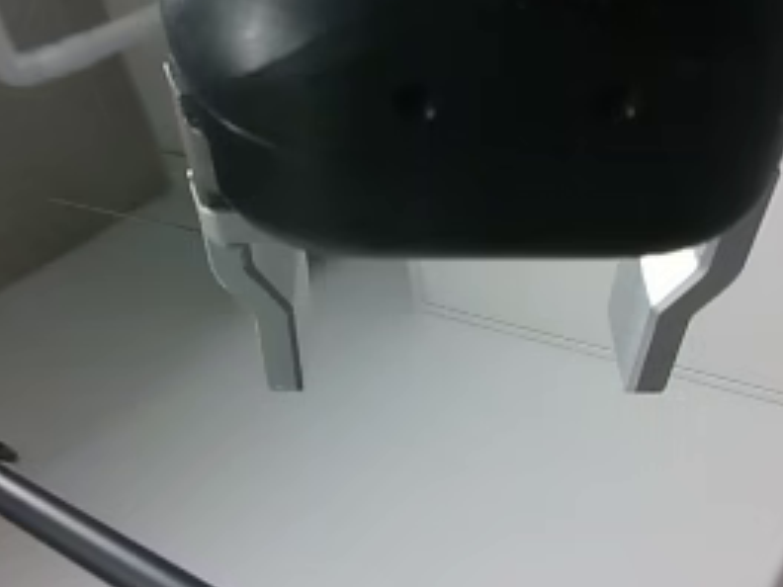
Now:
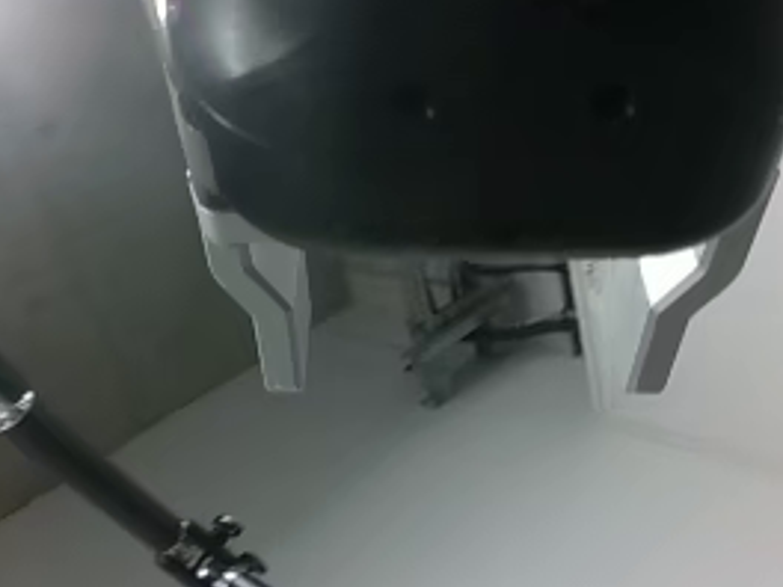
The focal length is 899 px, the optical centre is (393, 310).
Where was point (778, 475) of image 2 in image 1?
[582, 349]
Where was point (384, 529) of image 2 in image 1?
[200, 418]
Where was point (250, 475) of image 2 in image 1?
[59, 370]
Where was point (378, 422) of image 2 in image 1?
[196, 311]
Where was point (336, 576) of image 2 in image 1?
[150, 467]
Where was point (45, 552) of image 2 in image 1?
out of view
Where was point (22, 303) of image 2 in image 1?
out of view
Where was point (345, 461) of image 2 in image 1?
[161, 351]
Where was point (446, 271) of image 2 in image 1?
hidden
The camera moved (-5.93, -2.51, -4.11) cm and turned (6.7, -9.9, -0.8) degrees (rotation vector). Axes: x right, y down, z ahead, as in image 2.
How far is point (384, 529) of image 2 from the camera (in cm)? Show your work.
In image 1: (200, 418)
Lens distortion: small
Without the rotation = (200, 418) rotated by (-6.7, 9.9, 0.8) degrees = (354, 522)
Disparity in x = 354 − 384 = -30 px
Pixels from centre = 354 − 393 = -39 px
Depth = (focal length × move right − pixels from centre × move ahead) ÷ disparity = (899 × (-5.93) − (-39) × (-4.11)) ÷ (-30) = (-5331.07 − 160.29) ÷ (-30) = -5491.36 ÷ (-30) = 183.0 cm
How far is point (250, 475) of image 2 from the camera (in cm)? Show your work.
In image 1: (59, 370)
Lens distortion: small
Without the rotation = (59, 370) rotated by (-6.7, 9.9, 0.8) degrees = (222, 468)
Disparity in x = 222 − 250 = -28 px
Pixels from centre = 222 − 393 = -171 px
Depth = (focal length × move right − pixels from centre × move ahead) ÷ disparity = (899 × (-5.93) − (-171) × (-4.11)) ÷ (-28) = (-5331.07 − 702.81) ÷ (-28) = -6033.88 ÷ (-28) = 215.5 cm
